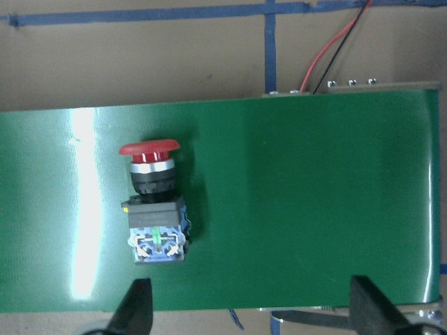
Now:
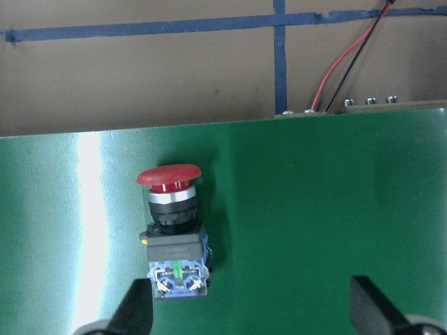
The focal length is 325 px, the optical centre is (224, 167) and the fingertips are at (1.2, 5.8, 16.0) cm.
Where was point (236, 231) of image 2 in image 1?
[214, 204]
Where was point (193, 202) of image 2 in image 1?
[172, 173]
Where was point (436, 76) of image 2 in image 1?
[418, 64]
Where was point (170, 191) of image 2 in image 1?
[150, 161]
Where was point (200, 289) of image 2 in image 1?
[177, 255]
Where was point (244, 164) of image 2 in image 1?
[224, 140]
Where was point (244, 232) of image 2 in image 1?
[222, 205]
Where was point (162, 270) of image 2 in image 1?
[142, 236]
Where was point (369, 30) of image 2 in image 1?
[355, 19]
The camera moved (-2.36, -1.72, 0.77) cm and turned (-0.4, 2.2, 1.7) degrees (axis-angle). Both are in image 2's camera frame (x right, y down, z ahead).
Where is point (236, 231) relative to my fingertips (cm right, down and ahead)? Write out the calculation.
In image 1: (214, 204)
Lens distortion: small
With the camera's turn undone = (214, 204) rotated by (0.4, -2.2, -1.7) degrees = (203, 202)
Shift in x = 203 - 236 = -33 px
Pixels from centre = 203 - 224 = -21 px
Depth = (focal length × move right - pixels from centre × move ahead) / shift = (325 × (-2.36) - (-21) × 0.77) / (-33) = (-767 - (-16.17)) / (-33) = -750.83 / (-33) = 22.8 cm
Right of the camera = (x - centre x) × depth / focal length = (236 - 224) × 22.8 / 325 = 0.8 cm
Down from the camera = (y - centre y) × depth / focal length = (231 - 167) × 22.8 / 325 = 4.5 cm
Offset = (right, down, depth) - fingertips = (0.8, 4.5, 22.8) - (1.2, 5.8, 16.0) = (-0.4, -1.3, 6.8) cm
Between the fingers? no
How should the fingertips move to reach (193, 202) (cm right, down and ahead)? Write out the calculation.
In image 1: (172, 173)
Lens distortion: small
With the camera's turn undone = (172, 173) rotated by (0.4, -2.2, -1.7) degrees = (159, 173)
Shift in x = 159 - 193 = -34 px
Pixels from centre = 159 - 224 = -65 px
Depth = (focal length × move right - pixels from centre × move ahead) / shift = (325 × (-2.36) - (-65) × 0.77) / (-34) = (-767 - (-50.05)) / (-34) = -716.95 / (-34) = 21.1 cm
Right of the camera = (x - centre x) × depth / focal length = (193 - 224) × 21.1 / 325 = -2.0 cm
Down from the camera = (y - centre y) × depth / focal length = (202 - 167) × 21.1 / 325 = 2.3 cm
Offset = (right, down, depth) - fingertips = (-2.0, 2.3, 21.1) - (1.2, 5.8, 16.0) = (-3.2, -3.5, 5.1) cm
Between the fingers? no
